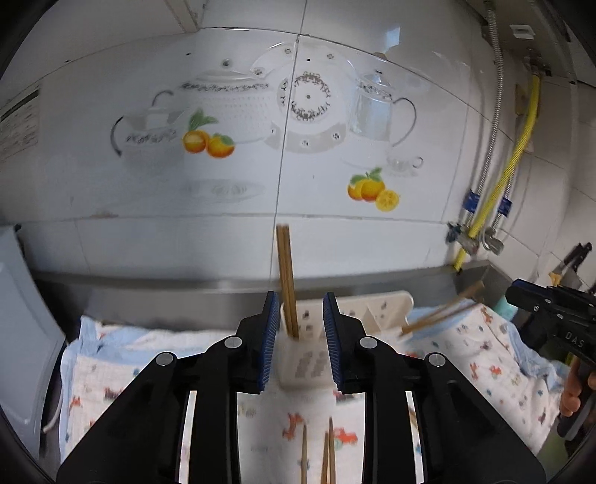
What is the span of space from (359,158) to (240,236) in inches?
7.92

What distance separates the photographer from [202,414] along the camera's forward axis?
42 mm

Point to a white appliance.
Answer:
(22, 335)

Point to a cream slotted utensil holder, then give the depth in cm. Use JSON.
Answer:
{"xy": [309, 367], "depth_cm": 26.5}

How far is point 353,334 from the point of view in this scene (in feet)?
0.28

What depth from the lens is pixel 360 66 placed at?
0.765 ft

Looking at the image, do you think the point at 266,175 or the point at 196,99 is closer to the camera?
the point at 196,99

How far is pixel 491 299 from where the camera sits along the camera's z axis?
0.49 meters

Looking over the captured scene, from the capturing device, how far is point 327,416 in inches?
10.34

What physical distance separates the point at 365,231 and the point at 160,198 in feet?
1.03

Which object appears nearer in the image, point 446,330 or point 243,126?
point 243,126

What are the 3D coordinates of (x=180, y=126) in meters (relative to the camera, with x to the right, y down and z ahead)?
(-0.143, -0.138, 0.223)

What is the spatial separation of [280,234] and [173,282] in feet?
0.66

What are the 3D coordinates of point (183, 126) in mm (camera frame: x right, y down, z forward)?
(-139, -137, 224)

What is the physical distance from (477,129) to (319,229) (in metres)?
0.39

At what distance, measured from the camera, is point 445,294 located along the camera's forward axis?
19.83 inches

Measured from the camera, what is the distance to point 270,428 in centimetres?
23.6

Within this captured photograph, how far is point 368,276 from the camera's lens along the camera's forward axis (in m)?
0.41

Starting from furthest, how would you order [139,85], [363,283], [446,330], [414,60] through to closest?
[446,330]
[363,283]
[414,60]
[139,85]
